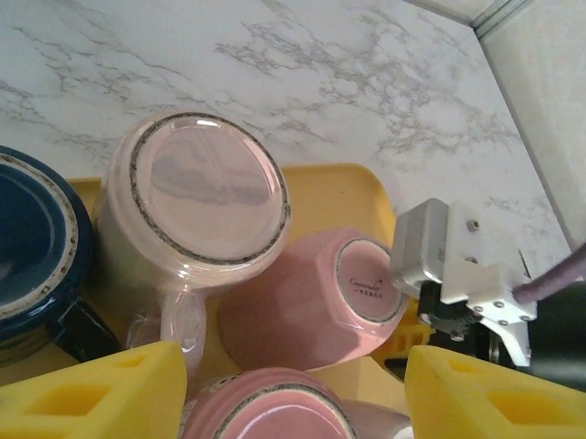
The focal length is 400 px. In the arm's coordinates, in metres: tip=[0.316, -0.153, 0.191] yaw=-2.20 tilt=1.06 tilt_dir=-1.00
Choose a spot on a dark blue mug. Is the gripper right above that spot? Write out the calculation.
Dark blue mug: pixel (32, 240)
Spot straight below the gripper: (134, 396)
Error right in the image: about -0.066 m
Error up in the image: about 0.051 m
Image right, in the arm's axes = (cos(yaw), sin(yaw)) = (cos(-2.20), sin(-2.20)) = (-0.589, -0.808)
Image up, in the arm's axes = (-sin(yaw), cos(yaw)) = (0.808, -0.589)
Move = error right * image right + error up * image up = -0.066 * (-0.589, -0.808) + 0.051 * (0.808, -0.589) = (0.080, 0.023) m
Goal = tip + move = (0.316, -0.153) + (0.080, 0.023) = (0.396, -0.130) m
Distance to move = sqrt(0.080^2 + 0.023^2) = 0.083 m
Lined up (within 0.02 m)? 0.083 >= 0.02, so no
